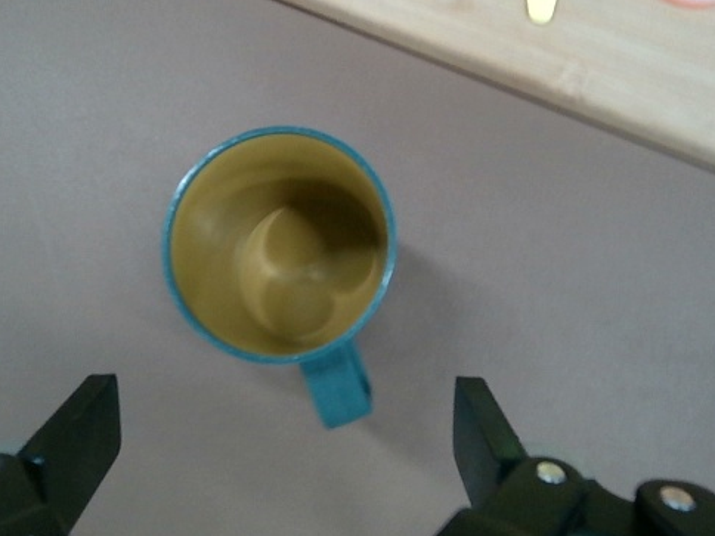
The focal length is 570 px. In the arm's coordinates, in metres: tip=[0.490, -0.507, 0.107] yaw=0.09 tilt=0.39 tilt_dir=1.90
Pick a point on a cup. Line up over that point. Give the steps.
Cup: pixel (279, 247)
Where the gripper would land: (325, 391)
Gap right in the picture ~ -0.021 m
Gap up in the picture ~ 0.070 m
Picture right, in the arm's axes = (cos(yaw), sin(yaw)) = (cos(0.09), sin(0.09)) = (0.996, 0.090)
Picture up, in the arm's axes = (-sin(yaw), cos(yaw)) = (-0.090, 0.996)
Move = gap right * picture right + gap up * picture up = -0.021 * (0.996, 0.090) + 0.070 * (-0.090, 0.996) = (-0.027, 0.068) m
New position = tip + move = (0.490, -0.507) + (-0.027, 0.068) = (0.463, -0.439) m
Length of the move = sqrt((-0.027)**2 + 0.068**2) = 0.073 m
Lined up before moving (within 0.02 m)? 0.073 >= 0.02, so no
